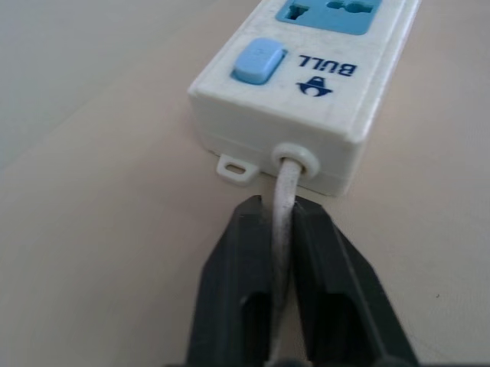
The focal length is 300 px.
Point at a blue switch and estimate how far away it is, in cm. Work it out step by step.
Pixel: (259, 60)
Opposite edges: (243, 50), (274, 71)
Apparent size = sqrt((274 - 243)**2 + (71 - 50)**2) = 37 px
Actual size ~ 1.2 cm
Depth = focal length * actual size / apparent size = 300 * 1.2 / 37 = 9.7 cm
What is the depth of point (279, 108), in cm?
8.7
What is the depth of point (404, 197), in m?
0.102
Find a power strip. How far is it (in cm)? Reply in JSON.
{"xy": [293, 88], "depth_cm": 9.1}
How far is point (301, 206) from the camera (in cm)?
9.2
